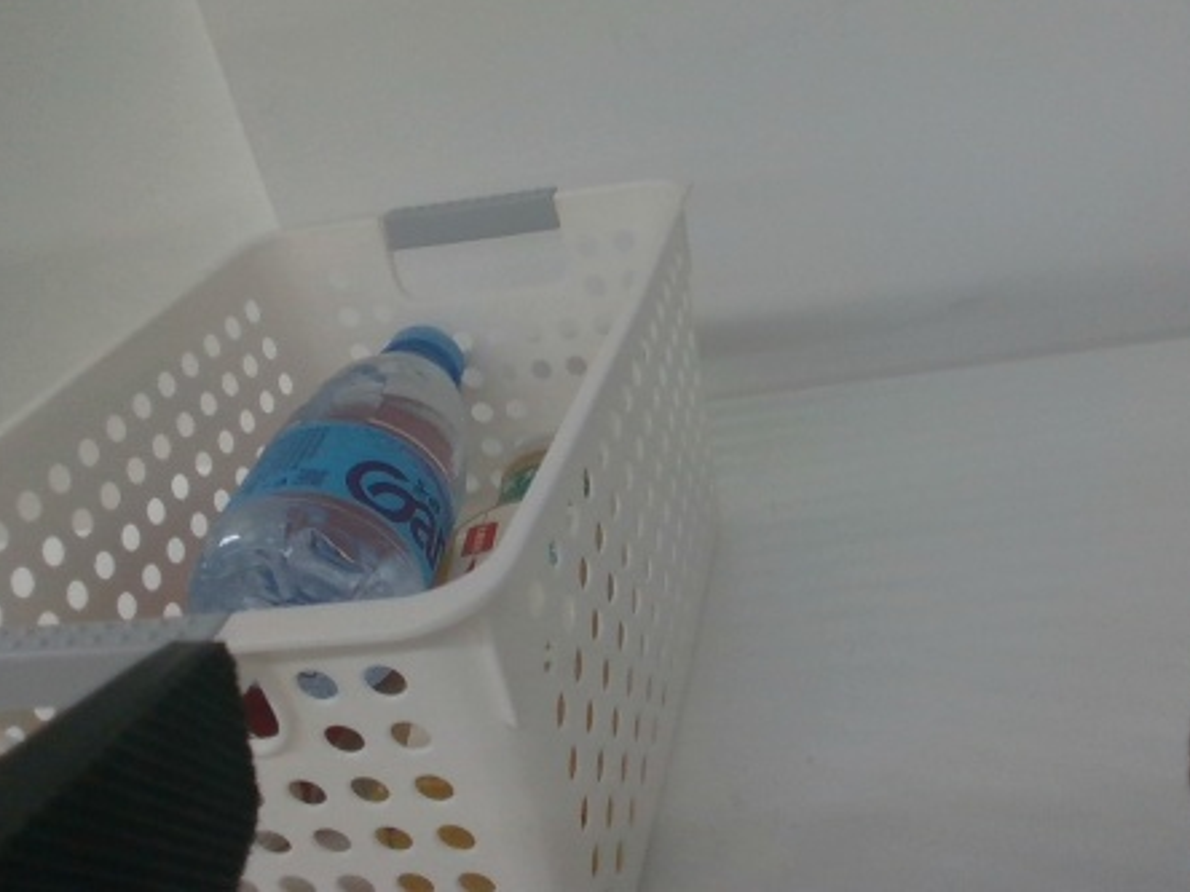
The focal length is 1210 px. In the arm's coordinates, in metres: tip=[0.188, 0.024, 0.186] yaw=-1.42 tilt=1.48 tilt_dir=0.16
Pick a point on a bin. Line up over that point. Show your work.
Bin: pixel (620, 464)
Spot straight below the gripper: below the image
Error right in the image ~ -0.029 m
Error up in the image ~ 0.180 m
Image right, in the arm's axes = (cos(yaw), sin(yaw)) = (cos(-1.42), sin(-1.42)) = (0.150, -0.989)
Image up, in the arm's axes = (-sin(yaw), cos(yaw)) = (0.989, 0.150)
Move = error right * image right + error up * image up = -0.029 * (0.150, -0.989) + 0.180 * (0.989, 0.150) = (0.174, 0.056) m
Goal = tip + move = (0.188, 0.024) + (0.174, 0.056) = (0.362, 0.080) m
Distance to move = sqrt(0.174**2 + 0.056**2) = 0.183 m
Lined up before the move (within 0.02 m)? 0.183 >= 0.02, so no
